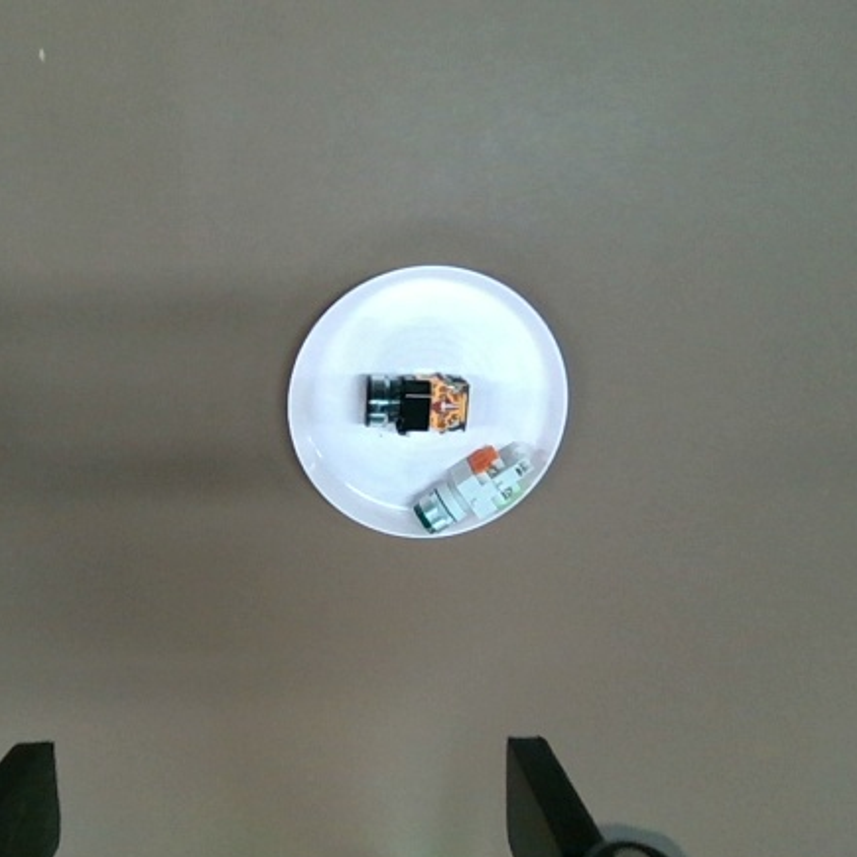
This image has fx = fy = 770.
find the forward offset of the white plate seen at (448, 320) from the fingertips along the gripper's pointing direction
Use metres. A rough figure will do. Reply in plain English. In the gripper's forward direction, the gap from the tips to the white plate seen at (448, 320) measures 0.35 metres.
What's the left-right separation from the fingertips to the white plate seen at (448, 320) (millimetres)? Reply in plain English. Measured left/right from the fingertips, the white plate seen at (448, 320) sits 90 millimetres to the right.
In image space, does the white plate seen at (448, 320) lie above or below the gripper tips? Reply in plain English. The white plate seen at (448, 320) appears above the gripper tips in the photo.
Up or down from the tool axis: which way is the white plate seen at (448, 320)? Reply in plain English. In the end effector's frame, the vertical direction toward the white plate seen at (448, 320) is up.
